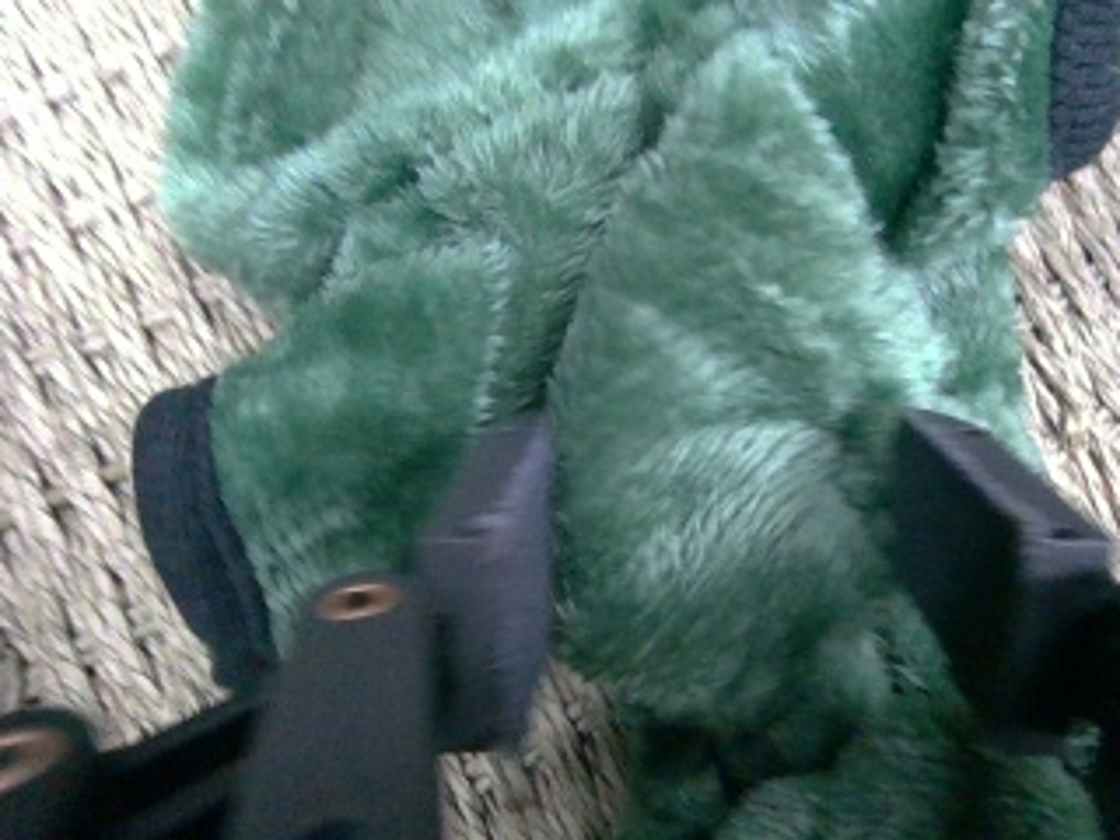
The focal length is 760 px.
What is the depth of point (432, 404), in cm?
9.8
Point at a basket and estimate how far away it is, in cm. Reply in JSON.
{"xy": [26, 264], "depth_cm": 14.5}
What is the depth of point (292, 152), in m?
0.119
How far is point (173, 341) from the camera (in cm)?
14.5
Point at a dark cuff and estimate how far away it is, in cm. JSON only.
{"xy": [183, 526], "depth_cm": 9.7}
